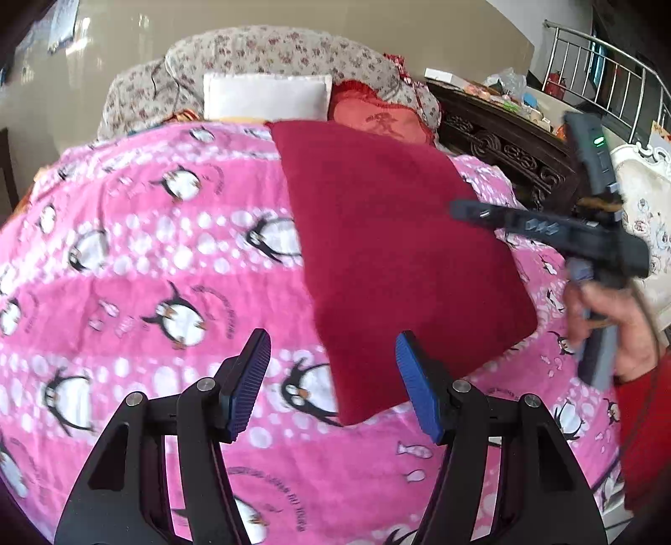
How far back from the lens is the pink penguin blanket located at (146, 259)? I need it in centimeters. 18.1cm
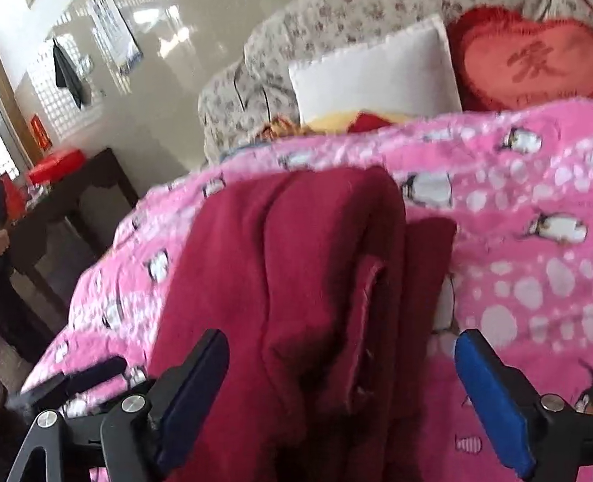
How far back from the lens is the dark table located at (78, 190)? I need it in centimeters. 154.5cm
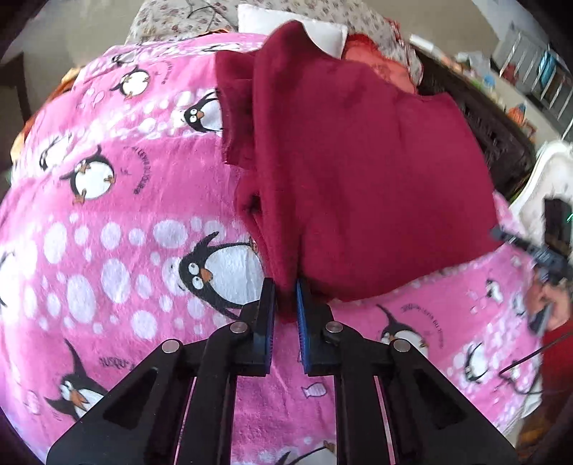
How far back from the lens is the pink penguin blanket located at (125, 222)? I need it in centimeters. 10.3cm
